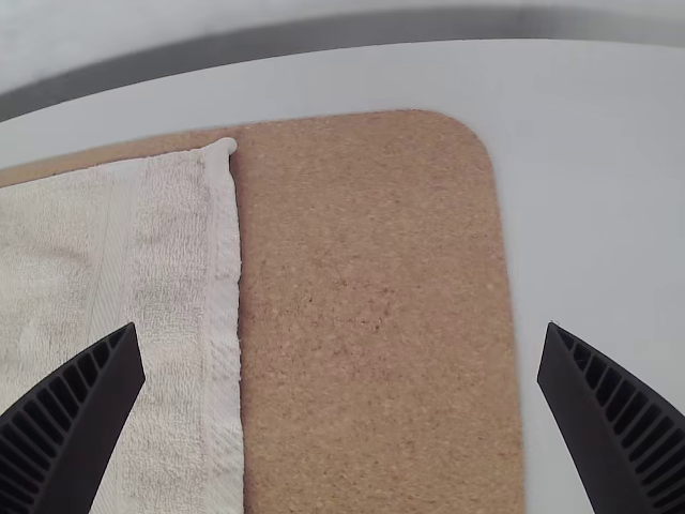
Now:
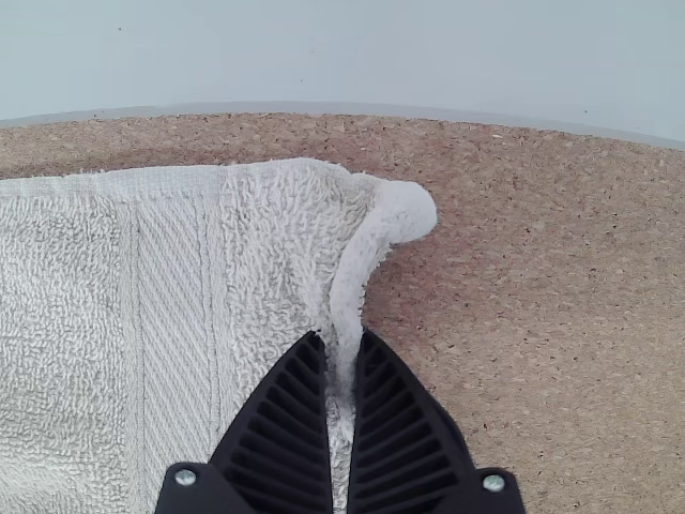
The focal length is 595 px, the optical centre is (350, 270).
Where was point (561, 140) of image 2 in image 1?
[277, 124]
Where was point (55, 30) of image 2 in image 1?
[89, 116]
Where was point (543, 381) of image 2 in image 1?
[262, 212]
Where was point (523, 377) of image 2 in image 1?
[253, 211]
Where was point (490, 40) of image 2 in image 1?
[254, 94]
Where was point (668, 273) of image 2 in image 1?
[329, 164]
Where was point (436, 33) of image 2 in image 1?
[232, 97]
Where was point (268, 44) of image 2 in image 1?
[170, 113]
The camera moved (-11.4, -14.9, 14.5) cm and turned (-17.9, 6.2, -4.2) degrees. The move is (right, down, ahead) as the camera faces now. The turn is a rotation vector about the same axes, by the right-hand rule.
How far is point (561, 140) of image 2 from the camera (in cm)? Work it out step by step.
Same point in image 1: (277, 124)
Lens distortion: too large to triangulate
Estimated depth ≈ 13.0 cm
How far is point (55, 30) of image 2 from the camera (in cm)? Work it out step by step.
Same point in image 1: (89, 116)
Lens distortion: too large to triangulate
Estimated depth ≈ 13.7 cm
